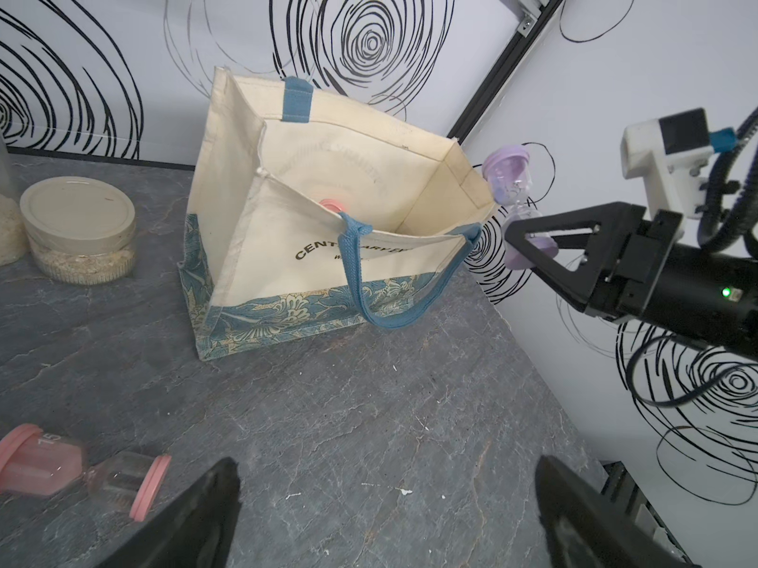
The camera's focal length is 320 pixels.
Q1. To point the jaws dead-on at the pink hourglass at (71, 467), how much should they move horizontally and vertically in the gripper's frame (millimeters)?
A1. left 235, down 132

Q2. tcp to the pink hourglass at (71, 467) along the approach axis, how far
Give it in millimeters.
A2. 92

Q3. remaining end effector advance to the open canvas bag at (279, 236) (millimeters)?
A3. 194

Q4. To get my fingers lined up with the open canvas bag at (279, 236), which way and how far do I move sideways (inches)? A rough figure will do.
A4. left 4

